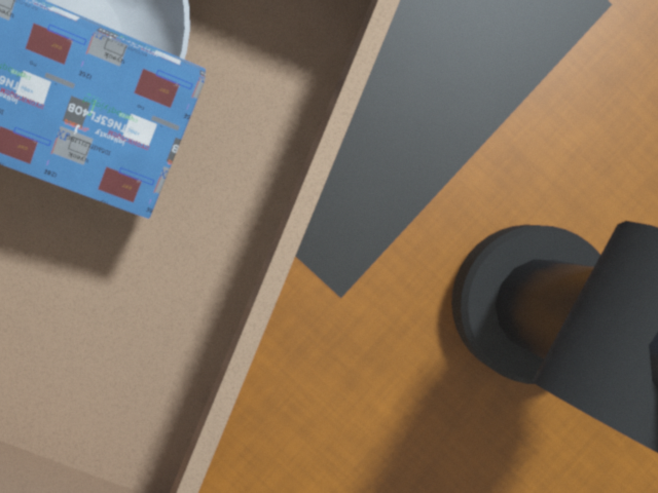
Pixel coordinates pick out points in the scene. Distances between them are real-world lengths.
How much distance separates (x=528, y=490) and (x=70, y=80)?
422 millimetres

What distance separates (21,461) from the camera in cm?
54.1

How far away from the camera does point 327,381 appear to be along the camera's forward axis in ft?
1.91

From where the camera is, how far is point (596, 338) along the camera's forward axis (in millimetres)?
375

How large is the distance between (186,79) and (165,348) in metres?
0.20

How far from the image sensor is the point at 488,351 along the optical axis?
556 millimetres

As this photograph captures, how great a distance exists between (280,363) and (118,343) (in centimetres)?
11.3

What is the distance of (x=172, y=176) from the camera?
0.56 metres

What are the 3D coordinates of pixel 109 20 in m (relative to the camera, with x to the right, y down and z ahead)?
(-0.148, -0.153, 0.551)

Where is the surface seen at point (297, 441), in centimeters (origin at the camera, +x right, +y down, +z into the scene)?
(-2.2, 13.9, 58.2)

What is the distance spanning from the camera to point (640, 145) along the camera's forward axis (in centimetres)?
59.5

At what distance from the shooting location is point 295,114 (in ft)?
1.87

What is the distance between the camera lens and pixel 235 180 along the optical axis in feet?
1.86

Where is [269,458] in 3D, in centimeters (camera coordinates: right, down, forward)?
(-4.2, 15.1, 58.1)

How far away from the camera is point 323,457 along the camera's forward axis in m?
0.58
